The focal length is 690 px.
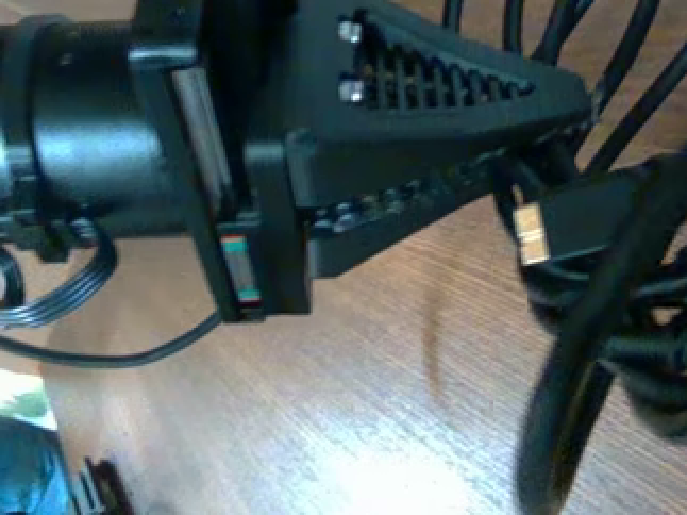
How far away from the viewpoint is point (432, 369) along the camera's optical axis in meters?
0.283

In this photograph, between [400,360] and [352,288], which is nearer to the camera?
[400,360]

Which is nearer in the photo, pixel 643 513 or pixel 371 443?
pixel 643 513

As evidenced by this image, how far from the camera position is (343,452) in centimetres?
31.3

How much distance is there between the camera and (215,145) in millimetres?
151

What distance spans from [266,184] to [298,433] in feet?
0.720

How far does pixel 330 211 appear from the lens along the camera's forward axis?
0.575 ft

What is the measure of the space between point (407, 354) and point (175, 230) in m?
0.149

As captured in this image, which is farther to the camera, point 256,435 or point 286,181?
point 256,435

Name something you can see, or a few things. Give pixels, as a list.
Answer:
- small metal-tipped plug (532, 233)

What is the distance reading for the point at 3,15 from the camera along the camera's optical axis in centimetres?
74.4

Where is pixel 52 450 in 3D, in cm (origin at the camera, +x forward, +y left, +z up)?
(92.5, 39.5, -26.2)

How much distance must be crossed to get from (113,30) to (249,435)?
0.878 feet

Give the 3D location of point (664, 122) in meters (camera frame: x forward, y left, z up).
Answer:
(0.229, -0.106, 0.044)

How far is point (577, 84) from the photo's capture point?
0.179 m

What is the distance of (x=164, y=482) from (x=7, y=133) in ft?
1.163

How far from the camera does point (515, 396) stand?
243 millimetres

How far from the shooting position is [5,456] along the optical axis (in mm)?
895
